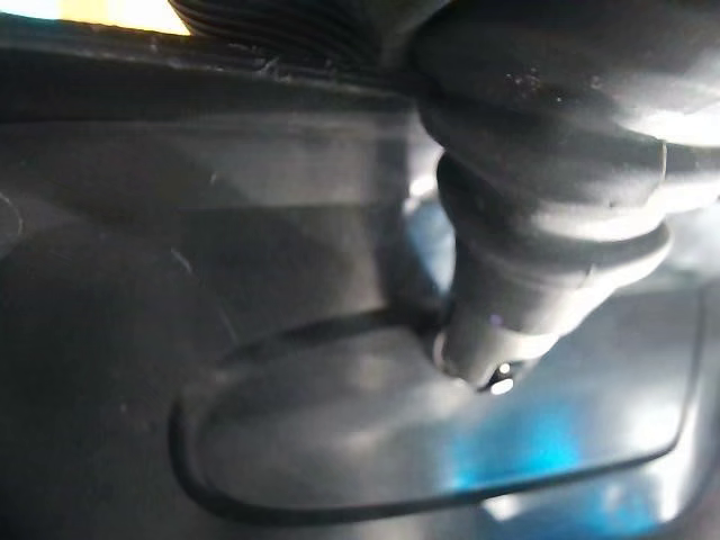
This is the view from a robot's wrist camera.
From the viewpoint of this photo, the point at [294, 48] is eight centimetres away.
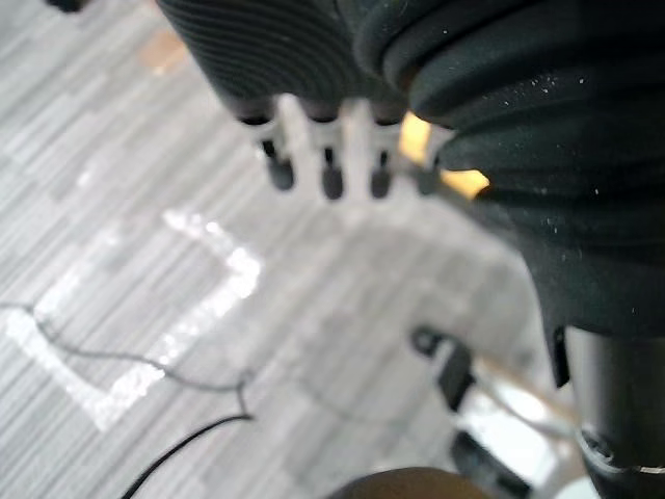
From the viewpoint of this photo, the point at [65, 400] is fifty-seven centimetres away.
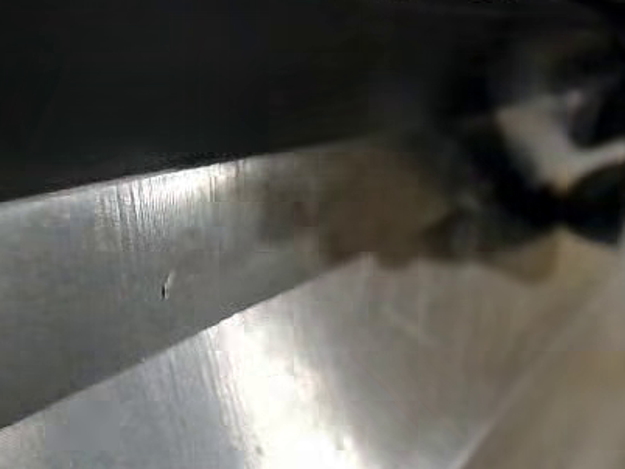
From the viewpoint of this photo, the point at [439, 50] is seven centimetres away.
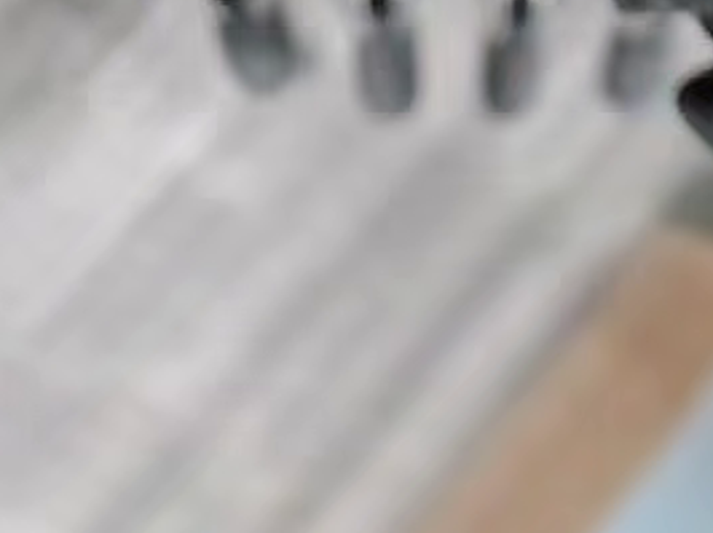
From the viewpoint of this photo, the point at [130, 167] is fifty-six centimetres away.
